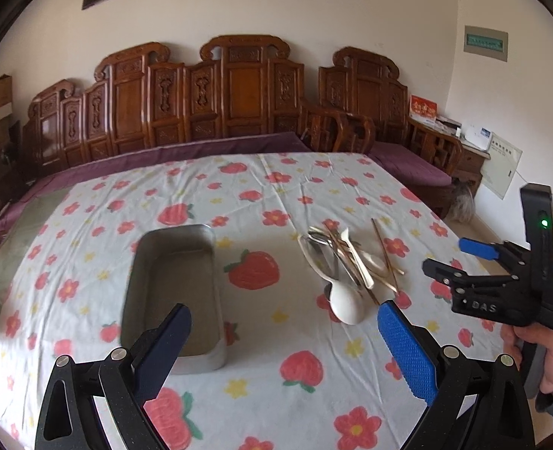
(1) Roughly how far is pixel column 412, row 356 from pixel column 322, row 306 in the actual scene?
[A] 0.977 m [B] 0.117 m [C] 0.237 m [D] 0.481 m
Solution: C
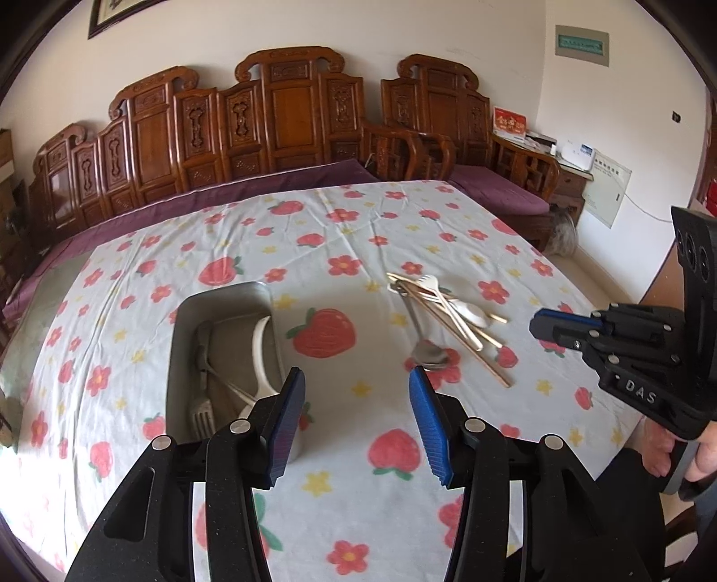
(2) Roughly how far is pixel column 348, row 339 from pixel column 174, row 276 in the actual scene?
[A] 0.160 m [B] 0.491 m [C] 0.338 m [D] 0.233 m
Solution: C
